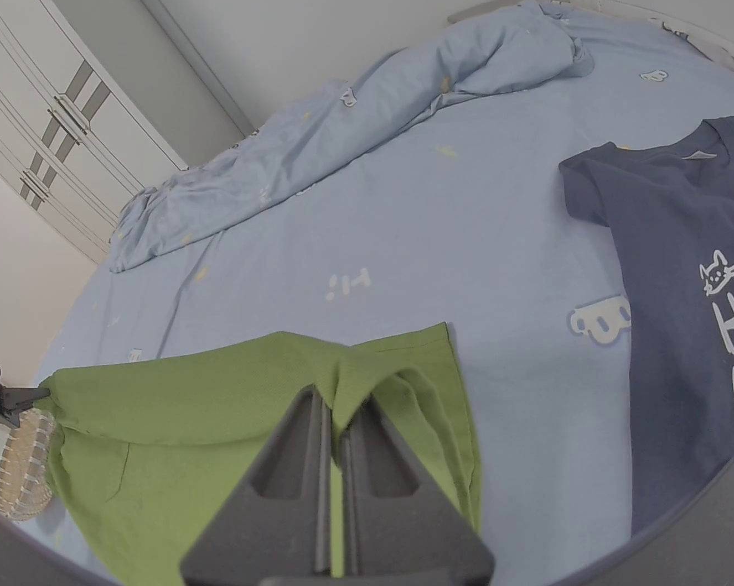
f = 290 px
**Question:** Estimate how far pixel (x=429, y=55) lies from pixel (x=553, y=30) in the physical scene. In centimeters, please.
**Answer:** Approx. 23.2cm.

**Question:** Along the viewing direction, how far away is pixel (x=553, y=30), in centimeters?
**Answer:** Approx. 31.9cm.

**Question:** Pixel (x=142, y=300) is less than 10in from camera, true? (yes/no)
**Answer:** No.

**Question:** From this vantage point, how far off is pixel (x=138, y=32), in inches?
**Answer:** Approx. 26.7in.

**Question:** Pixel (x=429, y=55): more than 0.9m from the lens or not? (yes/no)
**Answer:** No.

